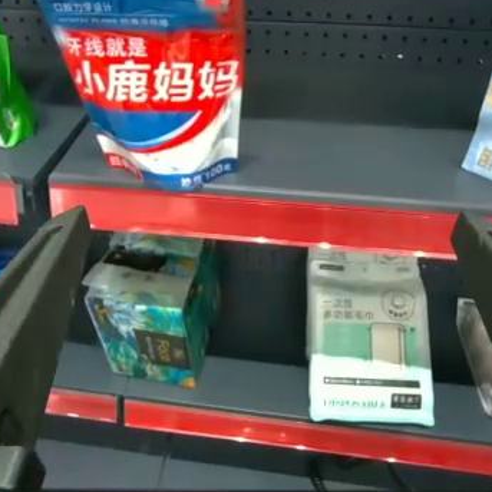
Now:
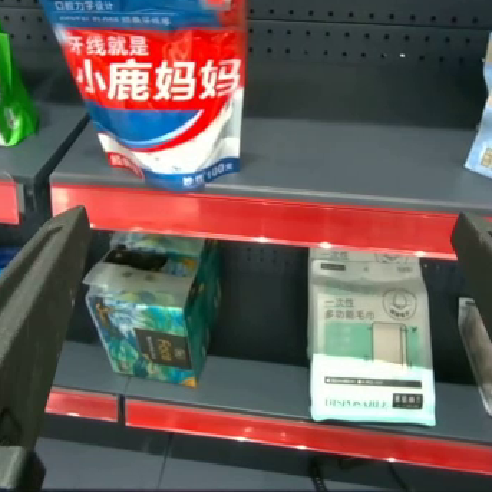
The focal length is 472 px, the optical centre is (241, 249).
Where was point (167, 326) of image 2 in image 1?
[166, 326]
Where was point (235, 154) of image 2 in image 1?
[234, 154]
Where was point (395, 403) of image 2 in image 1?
[393, 403]
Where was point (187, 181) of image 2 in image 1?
[185, 181]
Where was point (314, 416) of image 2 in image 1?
[313, 416]
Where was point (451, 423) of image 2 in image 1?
[449, 423]
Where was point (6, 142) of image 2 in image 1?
[5, 143]
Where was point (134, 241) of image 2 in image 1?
[133, 242]
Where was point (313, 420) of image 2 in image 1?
[312, 421]
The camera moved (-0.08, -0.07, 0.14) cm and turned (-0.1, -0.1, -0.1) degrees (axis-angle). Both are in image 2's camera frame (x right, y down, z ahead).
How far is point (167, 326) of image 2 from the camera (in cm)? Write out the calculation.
Same point in image 1: (166, 326)
Lens distortion: small
With the camera's turn undone = (166, 326) rotated by (0.1, 0.1, 0.1) degrees = (167, 325)
Shift in y = 325 − 326 = -1 px, too small to triangulate
Estimated depth ≈ 61.8 cm
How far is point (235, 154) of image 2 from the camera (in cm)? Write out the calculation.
Same point in image 1: (234, 154)
Lens distortion: small
With the camera's turn undone = (234, 154) rotated by (0.1, 0.1, 0.1) degrees = (235, 153)
Shift in y = 153 − 154 = -1 px, too small to triangulate
Estimated depth ≈ 42.9 cm
